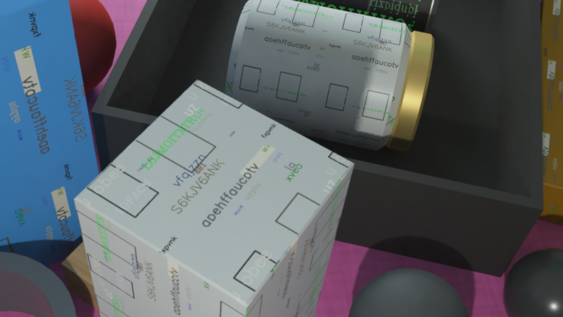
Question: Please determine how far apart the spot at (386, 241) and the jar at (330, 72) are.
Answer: The spot at (386, 241) and the jar at (330, 72) are 110 mm apart.

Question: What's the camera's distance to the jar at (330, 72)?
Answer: Measured from the camera, the jar at (330, 72) is 462 mm away.

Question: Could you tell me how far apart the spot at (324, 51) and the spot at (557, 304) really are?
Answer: The segment joining the spot at (324, 51) and the spot at (557, 304) has a length of 198 mm.

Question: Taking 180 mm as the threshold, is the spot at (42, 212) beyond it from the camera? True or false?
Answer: true

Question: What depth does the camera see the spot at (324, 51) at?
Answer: From the lens, the spot at (324, 51) is about 463 mm away.

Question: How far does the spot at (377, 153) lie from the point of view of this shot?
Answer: The camera depth at the spot at (377, 153) is 522 mm.

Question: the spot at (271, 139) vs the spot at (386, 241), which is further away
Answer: Of the spot at (271, 139) and the spot at (386, 241), the more remote from the camera is the spot at (386, 241).

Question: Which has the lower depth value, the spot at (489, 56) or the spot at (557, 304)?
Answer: Out of the spot at (489, 56) and the spot at (557, 304), closest to the camera is the spot at (557, 304).

